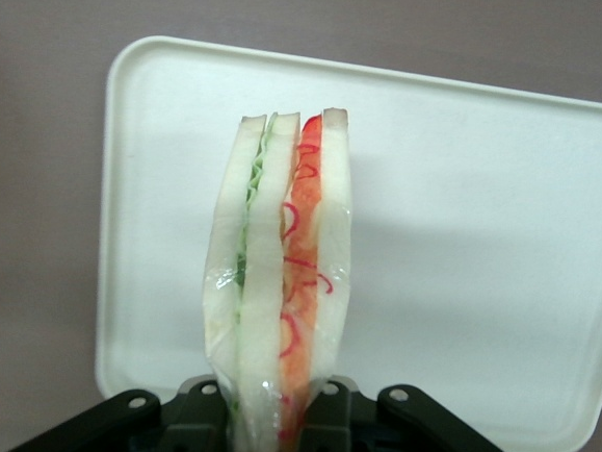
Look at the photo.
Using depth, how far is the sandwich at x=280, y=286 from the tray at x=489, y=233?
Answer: Around 21.6 centimeters.
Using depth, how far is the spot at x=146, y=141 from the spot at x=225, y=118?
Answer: Around 5.6 centimeters.
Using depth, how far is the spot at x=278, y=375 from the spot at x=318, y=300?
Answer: Around 2.5 centimeters.
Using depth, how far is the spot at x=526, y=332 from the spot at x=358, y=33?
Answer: Around 24.7 centimeters.
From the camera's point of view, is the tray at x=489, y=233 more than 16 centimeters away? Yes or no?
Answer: Yes.
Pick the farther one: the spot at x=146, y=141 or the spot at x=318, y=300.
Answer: The spot at x=146, y=141.
